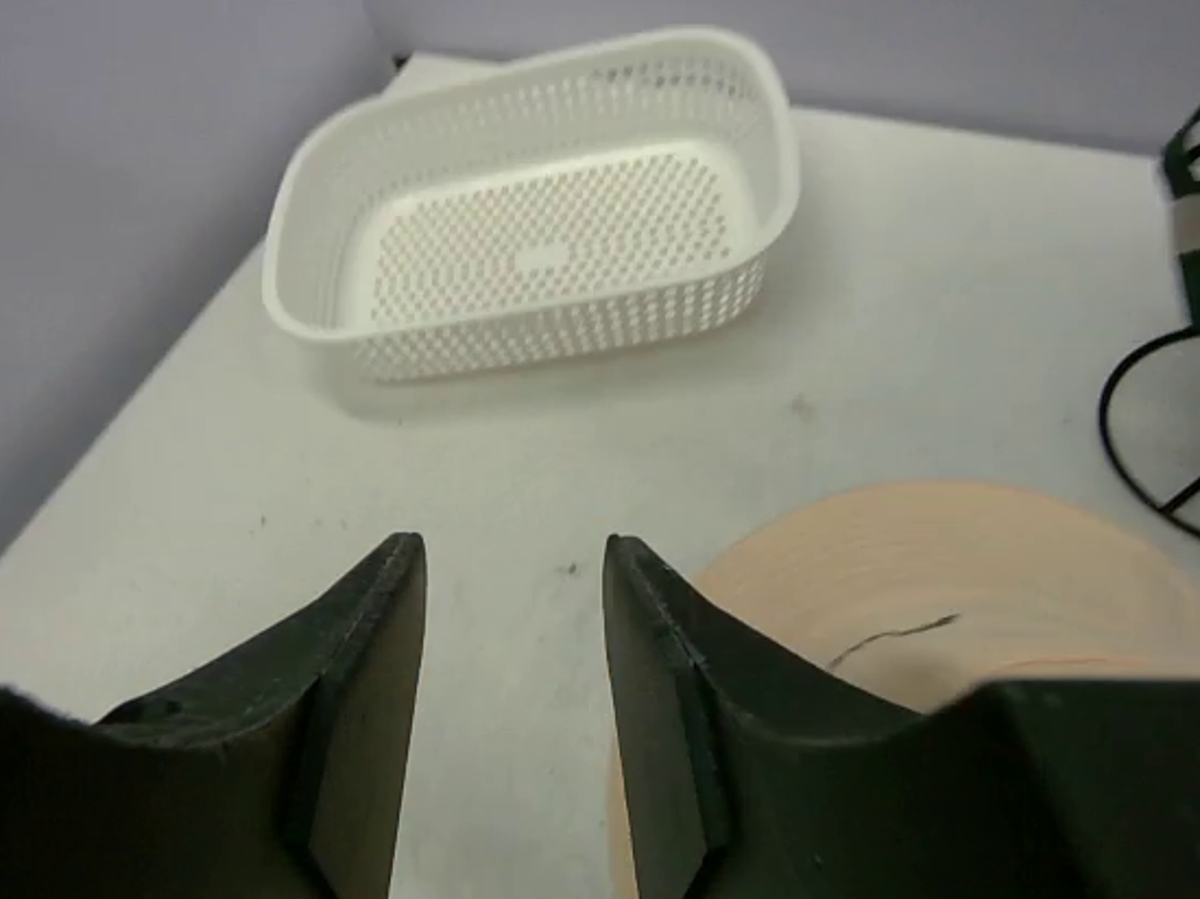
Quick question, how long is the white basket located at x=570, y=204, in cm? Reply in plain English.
The estimate for the length of the white basket located at x=570, y=204 is 35.4cm.
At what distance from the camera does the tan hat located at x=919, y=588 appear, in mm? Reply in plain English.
The estimated depth of the tan hat located at x=919, y=588 from the camera is 282mm.
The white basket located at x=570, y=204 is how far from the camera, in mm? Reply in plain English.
Relative to the camera, the white basket located at x=570, y=204 sits at a depth of 662mm.
